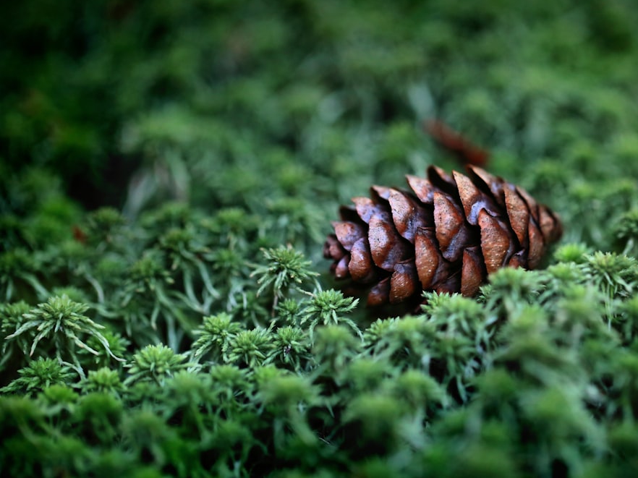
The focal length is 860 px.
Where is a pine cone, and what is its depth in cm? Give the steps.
Position in the image: (439, 234)
Edges: (324, 254), (556, 217)
Size in pixels = √((556 - 324)² + (254 - 217)²) = 235 px
True size ≈ 4.7 cm
Distance = focal length × true size / size in pixels = 860 × 4.7 / 235 = 17.2 cm
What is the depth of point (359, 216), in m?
0.18
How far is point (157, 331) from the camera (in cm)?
18.5
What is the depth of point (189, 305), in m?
0.18
